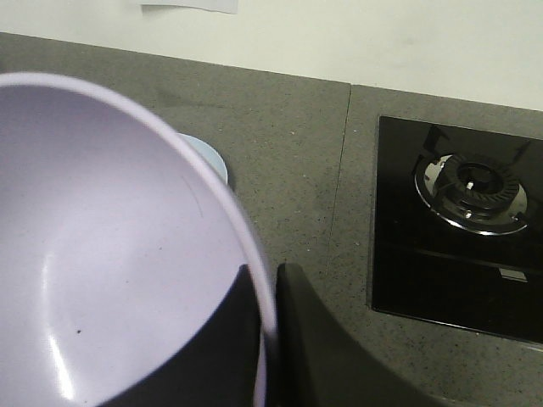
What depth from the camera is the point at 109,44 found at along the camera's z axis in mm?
919

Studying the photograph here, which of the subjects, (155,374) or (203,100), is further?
(203,100)

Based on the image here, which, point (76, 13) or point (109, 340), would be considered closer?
point (109, 340)

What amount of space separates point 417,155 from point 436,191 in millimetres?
99

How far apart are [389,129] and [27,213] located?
678mm

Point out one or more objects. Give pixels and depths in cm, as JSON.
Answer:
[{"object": "stove", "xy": [471, 182], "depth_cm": 62.2}, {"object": "bowl", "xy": [102, 237], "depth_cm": 16.2}]

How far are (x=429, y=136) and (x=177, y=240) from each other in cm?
66.9

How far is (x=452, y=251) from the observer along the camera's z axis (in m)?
0.569

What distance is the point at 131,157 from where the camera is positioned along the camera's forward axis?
0.147 meters

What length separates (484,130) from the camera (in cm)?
77.1

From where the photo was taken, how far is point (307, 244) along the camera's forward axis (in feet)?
1.880

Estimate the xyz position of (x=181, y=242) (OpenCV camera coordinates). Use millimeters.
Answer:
(-32, 19, 151)

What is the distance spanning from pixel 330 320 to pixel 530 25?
2.717ft

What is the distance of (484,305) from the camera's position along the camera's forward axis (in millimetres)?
514

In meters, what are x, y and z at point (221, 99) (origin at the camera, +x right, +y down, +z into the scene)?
(-0.094, -0.173, 0.804)

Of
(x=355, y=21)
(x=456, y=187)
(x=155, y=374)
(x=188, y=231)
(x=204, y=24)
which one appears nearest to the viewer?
(x=155, y=374)

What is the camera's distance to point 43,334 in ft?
0.524

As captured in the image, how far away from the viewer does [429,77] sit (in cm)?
82.5
